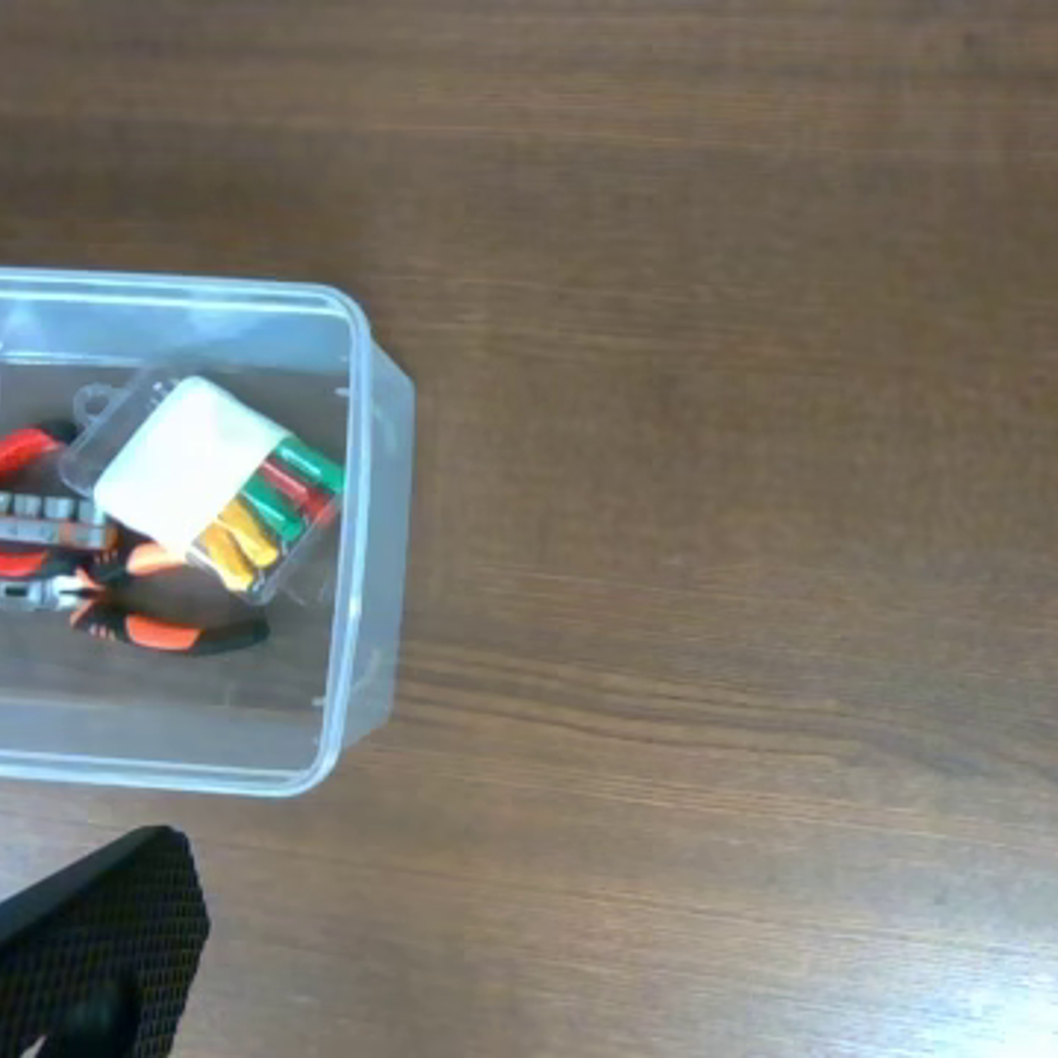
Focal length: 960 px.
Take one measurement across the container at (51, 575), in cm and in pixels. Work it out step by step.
Physical size ≈ 18.8 cm
Endpoints: (41, 778), (66, 273)
Size in the image = √((66 − 41)² + (778 − 273)²) = 506 px
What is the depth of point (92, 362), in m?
0.45
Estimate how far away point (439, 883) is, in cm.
43.1
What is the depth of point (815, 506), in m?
0.43
